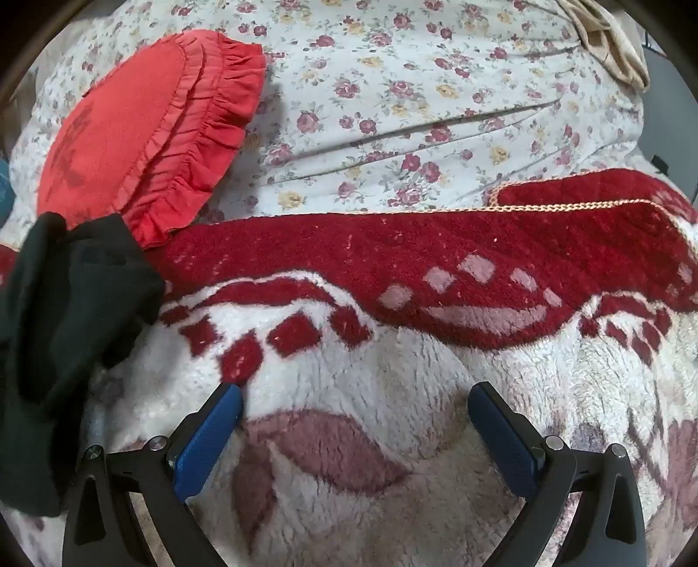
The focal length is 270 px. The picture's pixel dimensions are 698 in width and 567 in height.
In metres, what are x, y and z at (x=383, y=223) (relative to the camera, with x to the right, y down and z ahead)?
(0.025, -0.066, 0.202)

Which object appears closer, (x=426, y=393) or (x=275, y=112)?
(x=426, y=393)

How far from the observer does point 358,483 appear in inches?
3.48

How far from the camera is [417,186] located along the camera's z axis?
281 millimetres

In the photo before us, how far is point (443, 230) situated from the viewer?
195mm

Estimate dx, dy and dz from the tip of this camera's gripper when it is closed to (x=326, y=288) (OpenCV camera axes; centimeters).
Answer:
(-1.5, -4.8, 1.9)

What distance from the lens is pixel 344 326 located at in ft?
0.437

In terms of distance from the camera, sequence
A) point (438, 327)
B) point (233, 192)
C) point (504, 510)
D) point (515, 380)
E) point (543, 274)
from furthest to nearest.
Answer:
point (233, 192), point (543, 274), point (438, 327), point (515, 380), point (504, 510)

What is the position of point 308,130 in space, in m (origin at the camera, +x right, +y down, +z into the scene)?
(-0.046, -0.195, 0.245)

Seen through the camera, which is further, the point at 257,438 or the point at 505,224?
the point at 505,224

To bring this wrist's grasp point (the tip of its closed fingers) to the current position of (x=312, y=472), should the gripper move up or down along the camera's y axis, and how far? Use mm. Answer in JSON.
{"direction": "down", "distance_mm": 26}

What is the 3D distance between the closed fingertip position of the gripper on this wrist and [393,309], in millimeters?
45

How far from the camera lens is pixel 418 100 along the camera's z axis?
233 millimetres

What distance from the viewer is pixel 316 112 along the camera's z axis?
9.33 inches

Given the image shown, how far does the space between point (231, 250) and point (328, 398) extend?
128 millimetres

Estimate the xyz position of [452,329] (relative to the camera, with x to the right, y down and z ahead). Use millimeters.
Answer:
(53, 11, 133)

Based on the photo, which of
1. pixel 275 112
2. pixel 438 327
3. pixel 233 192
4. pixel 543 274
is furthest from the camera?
pixel 233 192

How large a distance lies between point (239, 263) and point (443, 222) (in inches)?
6.27

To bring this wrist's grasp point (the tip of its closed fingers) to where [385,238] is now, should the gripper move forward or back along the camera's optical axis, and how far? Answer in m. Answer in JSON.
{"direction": "forward", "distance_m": 0.057}

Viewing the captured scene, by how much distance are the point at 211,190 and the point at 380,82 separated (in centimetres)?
22.2

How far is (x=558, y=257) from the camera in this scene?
0.575 ft

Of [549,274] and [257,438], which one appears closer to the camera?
[257,438]

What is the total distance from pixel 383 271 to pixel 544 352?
0.110 metres

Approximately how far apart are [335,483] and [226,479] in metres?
0.044

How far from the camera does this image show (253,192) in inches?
11.06

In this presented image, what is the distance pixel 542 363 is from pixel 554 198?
233mm

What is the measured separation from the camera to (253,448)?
93mm
